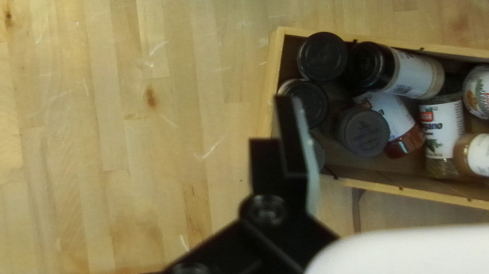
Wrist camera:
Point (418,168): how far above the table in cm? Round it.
Its height is 2 cm.
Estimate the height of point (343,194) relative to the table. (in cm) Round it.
Its height is 0 cm.
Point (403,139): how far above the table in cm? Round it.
Its height is 5 cm.
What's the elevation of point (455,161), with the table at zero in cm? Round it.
It's 6 cm up.
